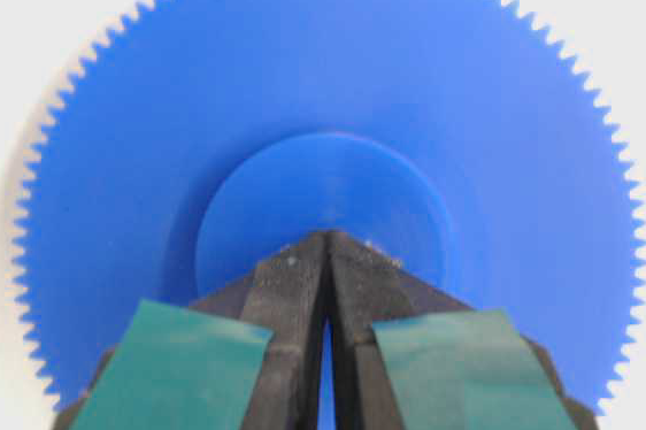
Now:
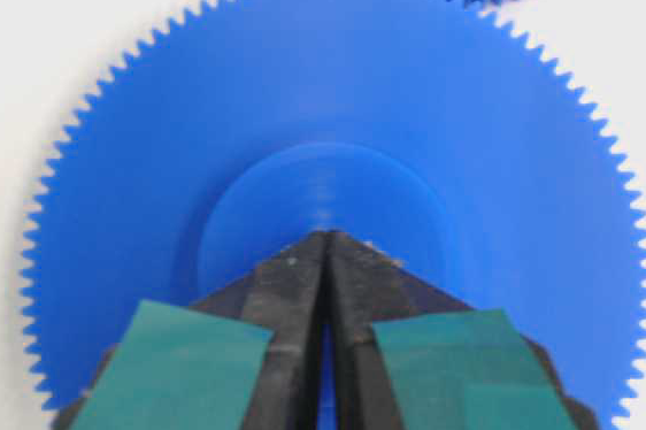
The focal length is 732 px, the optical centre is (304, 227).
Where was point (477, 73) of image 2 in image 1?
out of view
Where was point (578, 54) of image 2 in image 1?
out of view
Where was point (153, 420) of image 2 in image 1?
on the gripper
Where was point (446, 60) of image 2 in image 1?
out of view
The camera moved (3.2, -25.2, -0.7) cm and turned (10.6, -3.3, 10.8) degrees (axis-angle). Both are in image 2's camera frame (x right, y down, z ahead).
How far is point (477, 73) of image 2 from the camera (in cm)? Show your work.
Same point in image 1: out of view, so can't triangulate
Depth: about 15.4 cm
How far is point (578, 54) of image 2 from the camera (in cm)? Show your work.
Same point in image 1: out of view, so can't triangulate
Depth: about 14.2 cm
